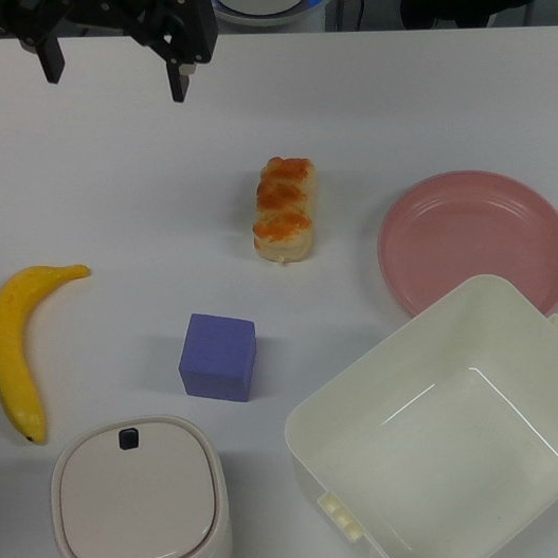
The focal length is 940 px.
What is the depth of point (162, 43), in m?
0.623
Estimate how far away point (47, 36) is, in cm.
65.3
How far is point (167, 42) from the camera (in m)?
0.625
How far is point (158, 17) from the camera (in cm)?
62.2
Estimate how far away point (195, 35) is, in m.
0.612
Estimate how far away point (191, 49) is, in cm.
62.4
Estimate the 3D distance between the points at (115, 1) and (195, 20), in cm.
5.0
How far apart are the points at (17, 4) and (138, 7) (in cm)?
10.1
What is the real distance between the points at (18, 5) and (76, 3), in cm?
6.4
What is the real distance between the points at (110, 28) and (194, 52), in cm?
5.6
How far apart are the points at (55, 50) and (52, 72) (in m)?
0.016
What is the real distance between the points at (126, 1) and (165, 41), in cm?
3.7
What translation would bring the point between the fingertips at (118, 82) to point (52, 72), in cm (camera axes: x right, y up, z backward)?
-4.4, 0.3, 1.2
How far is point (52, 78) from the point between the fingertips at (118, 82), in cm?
4.6
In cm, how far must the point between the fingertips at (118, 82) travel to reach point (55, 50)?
4.7
